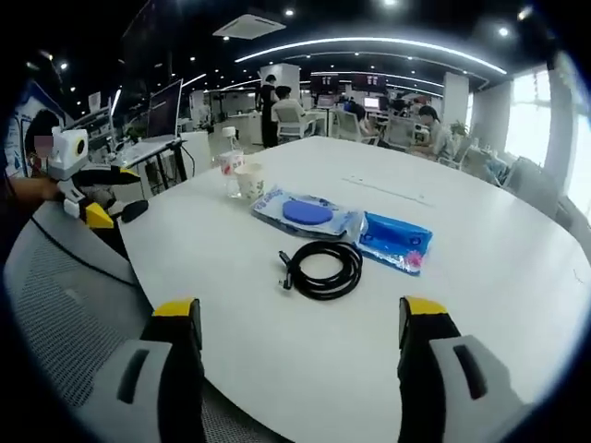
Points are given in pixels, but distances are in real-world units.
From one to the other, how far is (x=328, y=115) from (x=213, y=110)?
12.468ft

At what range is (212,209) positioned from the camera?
17.03 inches

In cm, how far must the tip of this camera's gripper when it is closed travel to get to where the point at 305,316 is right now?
11.2

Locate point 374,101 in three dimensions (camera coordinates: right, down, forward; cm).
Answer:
(124.1, -191.4, 260.2)

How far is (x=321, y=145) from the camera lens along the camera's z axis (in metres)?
0.96

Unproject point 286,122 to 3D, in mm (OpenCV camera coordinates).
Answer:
(-184, -1514, 2822)

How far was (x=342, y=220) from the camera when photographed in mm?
373

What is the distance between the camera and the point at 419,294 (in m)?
0.23

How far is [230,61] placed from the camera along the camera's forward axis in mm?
4106

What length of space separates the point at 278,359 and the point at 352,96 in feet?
11.76

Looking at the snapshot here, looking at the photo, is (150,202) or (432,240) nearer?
(432,240)

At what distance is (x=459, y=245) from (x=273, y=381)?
1.359ft

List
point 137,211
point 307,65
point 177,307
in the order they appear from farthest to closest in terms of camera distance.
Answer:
point 307,65, point 137,211, point 177,307

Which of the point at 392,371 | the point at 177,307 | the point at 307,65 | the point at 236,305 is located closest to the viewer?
the point at 177,307

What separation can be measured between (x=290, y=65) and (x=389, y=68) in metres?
2.93

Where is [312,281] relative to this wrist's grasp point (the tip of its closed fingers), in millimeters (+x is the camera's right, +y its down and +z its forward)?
(8, 30, 124)

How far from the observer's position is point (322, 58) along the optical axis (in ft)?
14.21

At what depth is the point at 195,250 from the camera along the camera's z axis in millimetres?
315

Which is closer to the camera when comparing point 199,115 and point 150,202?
point 150,202

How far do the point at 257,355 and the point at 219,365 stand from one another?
4.6 centimetres

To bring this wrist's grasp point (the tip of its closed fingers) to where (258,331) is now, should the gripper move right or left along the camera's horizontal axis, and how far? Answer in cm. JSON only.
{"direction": "left", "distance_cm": 5.9}

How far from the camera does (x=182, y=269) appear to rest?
0.28m

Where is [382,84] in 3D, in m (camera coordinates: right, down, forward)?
(1.323, -2.100, 2.327)

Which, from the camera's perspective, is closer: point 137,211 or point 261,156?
point 137,211

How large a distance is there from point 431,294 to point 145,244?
21.15 inches

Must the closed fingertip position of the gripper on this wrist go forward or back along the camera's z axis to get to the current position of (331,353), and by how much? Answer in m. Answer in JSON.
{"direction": "forward", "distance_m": 0.048}

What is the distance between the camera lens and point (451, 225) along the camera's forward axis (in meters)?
0.36
